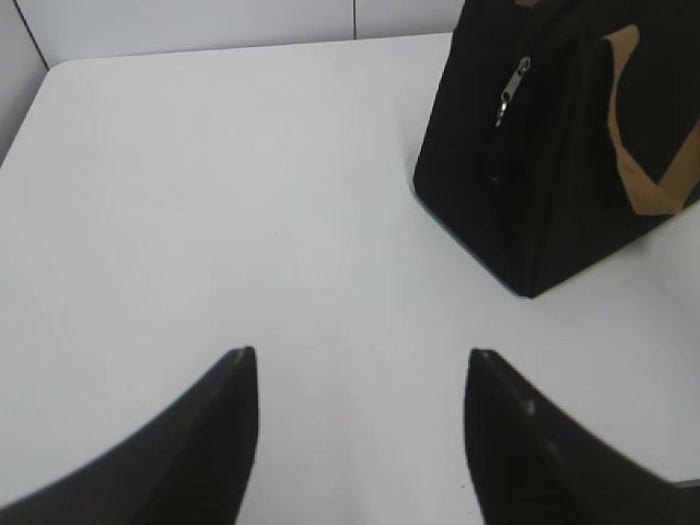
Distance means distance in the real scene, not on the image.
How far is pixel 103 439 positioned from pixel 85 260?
163mm

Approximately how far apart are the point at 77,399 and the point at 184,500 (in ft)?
1.11

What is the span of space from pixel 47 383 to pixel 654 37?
44.5 centimetres

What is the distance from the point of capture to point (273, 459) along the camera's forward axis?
337 mm

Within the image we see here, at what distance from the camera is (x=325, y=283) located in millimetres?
431

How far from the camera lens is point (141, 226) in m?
0.47

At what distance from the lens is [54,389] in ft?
1.21

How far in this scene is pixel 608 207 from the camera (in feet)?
1.26

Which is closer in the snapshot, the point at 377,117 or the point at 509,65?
the point at 509,65

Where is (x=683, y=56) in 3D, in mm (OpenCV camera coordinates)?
(204, -118, 335)

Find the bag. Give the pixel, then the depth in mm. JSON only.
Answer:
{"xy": [547, 163], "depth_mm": 340}

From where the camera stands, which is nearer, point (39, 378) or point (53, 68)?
point (39, 378)

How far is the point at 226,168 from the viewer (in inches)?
20.83

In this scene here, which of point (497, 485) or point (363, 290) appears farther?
point (363, 290)

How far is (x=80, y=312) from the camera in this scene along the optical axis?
0.41 meters

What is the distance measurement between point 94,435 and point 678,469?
0.36 m

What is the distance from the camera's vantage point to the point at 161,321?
408 mm

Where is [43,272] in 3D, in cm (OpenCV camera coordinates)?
(-25.2, 2.1, 44.1)
